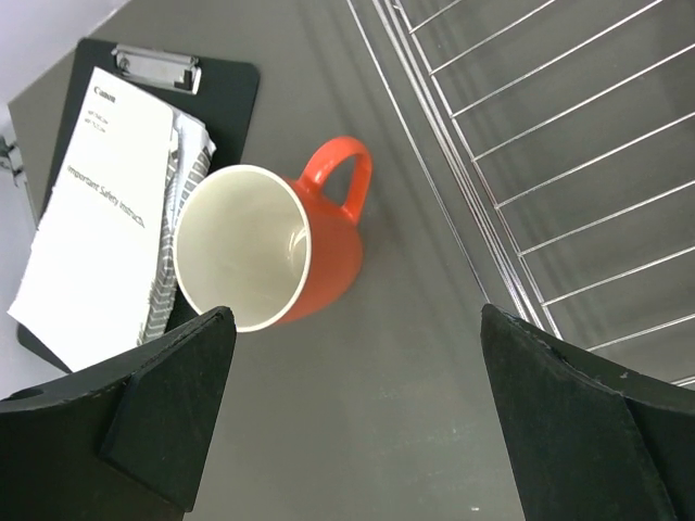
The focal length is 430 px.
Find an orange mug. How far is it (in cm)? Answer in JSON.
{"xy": [268, 250], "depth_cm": 28.9}
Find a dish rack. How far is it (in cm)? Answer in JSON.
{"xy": [556, 103], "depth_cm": 24.9}
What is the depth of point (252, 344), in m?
0.326
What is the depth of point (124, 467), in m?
0.081
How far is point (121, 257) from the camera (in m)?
0.361
